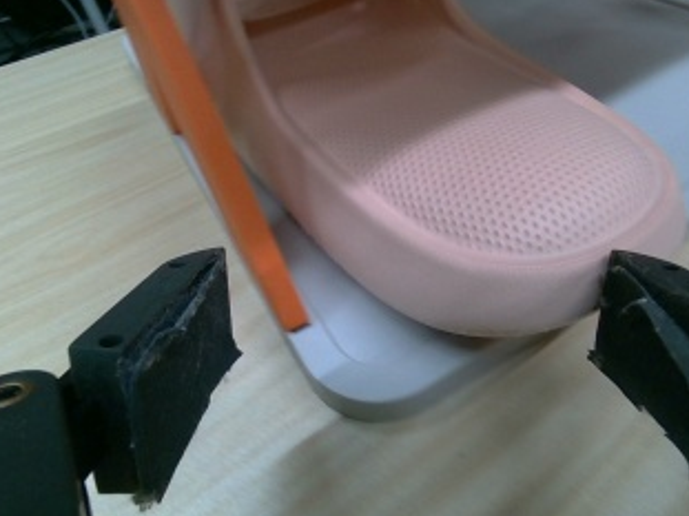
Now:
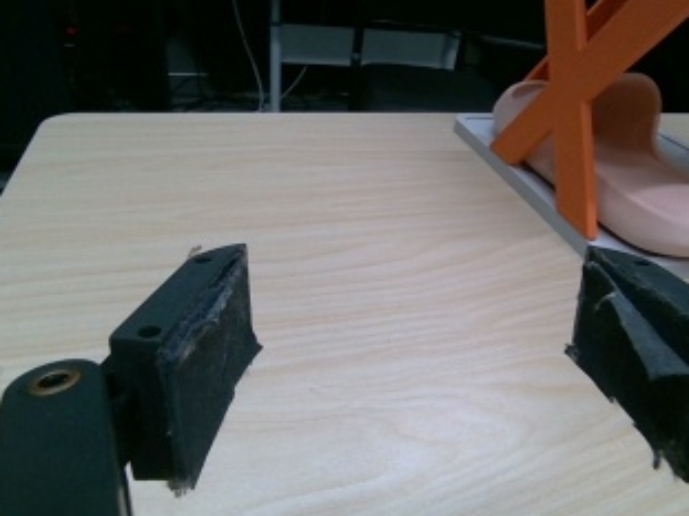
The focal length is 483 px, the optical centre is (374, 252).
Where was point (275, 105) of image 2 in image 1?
[106, 32]
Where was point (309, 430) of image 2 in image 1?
out of view
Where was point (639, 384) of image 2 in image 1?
on the gripper
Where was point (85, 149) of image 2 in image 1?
out of view
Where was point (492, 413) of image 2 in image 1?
out of view
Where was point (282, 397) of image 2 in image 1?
out of view
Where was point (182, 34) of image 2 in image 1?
out of view
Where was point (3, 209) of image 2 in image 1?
out of view
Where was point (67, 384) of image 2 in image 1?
on the gripper
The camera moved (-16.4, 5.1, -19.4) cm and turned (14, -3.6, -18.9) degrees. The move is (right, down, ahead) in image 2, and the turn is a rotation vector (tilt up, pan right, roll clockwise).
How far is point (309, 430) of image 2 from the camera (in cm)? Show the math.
In image 1: out of view, so can't triangulate
Estimated depth ~ 19.3 cm
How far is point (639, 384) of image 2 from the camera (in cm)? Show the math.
In image 1: it moves with the camera, so can't triangulate
Estimated depth ~ 8.0 cm
